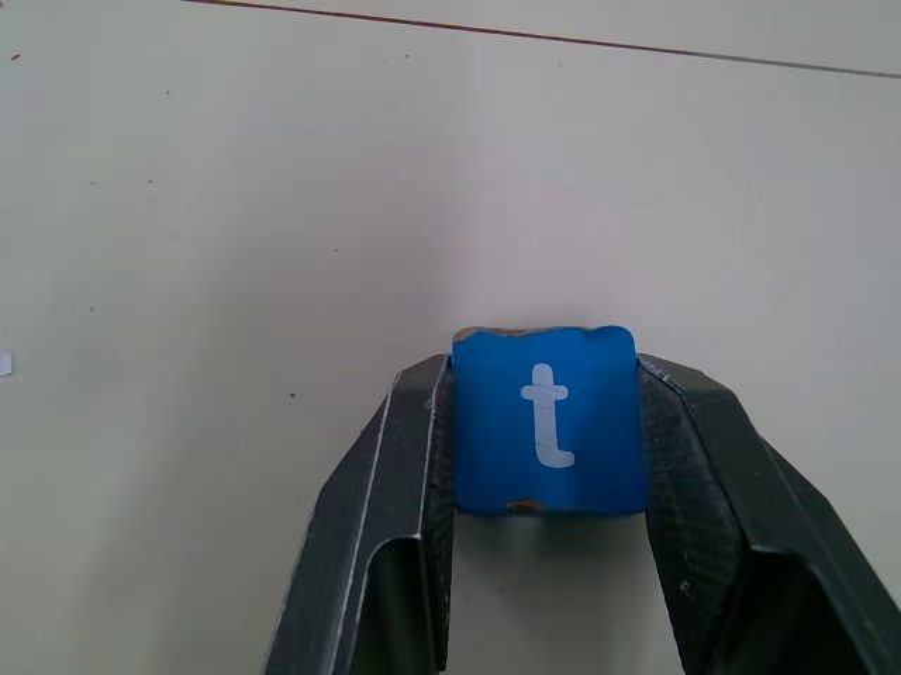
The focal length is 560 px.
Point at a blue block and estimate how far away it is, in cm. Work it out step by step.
Location: (545, 419)
Edges: (547, 331), (550, 513)
Size in the image = √((550 − 547)² + (513 − 331)²) = 182 px
Real size ≈ 3.1 cm
Depth = focal length × real size ÷ size in the image = 560 × 3.1 ÷ 182 = 9.5 cm
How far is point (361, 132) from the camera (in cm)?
13.7
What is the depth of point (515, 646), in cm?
9.0
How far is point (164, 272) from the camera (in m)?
0.118
